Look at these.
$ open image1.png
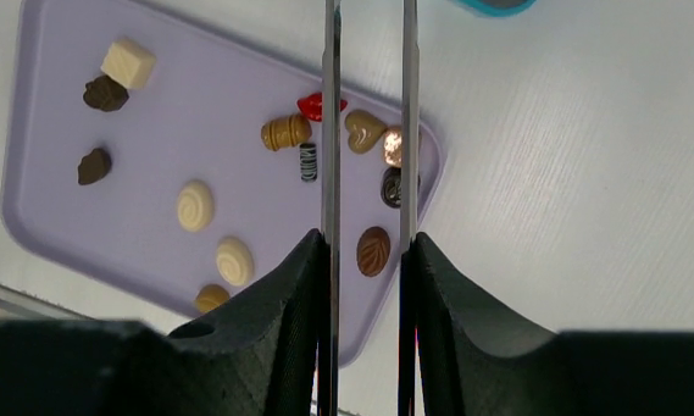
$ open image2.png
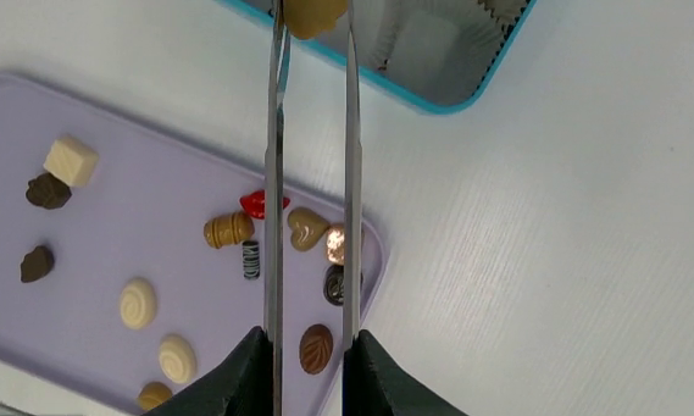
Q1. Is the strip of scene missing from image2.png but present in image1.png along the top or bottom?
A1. Bottom.

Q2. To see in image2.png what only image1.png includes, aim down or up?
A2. Down.

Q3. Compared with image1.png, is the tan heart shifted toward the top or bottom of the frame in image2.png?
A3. Bottom.

